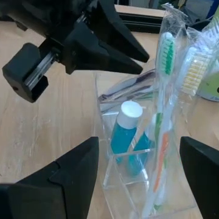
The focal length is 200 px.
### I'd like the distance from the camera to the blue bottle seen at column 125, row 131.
7.6 in

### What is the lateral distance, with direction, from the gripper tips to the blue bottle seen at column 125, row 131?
Left by 0.2 in

